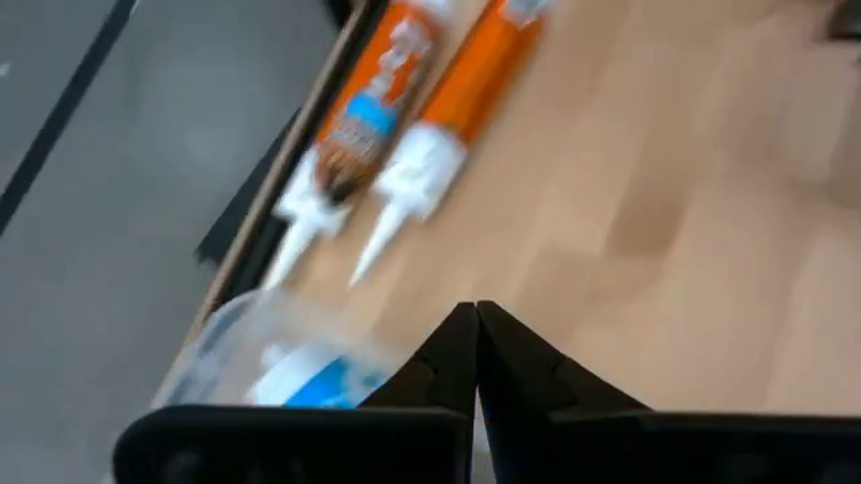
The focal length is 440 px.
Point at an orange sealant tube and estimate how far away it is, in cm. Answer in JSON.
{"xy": [425, 162], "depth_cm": 31.4}
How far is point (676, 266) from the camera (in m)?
0.32
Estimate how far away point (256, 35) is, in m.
1.36
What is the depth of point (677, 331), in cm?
31.4
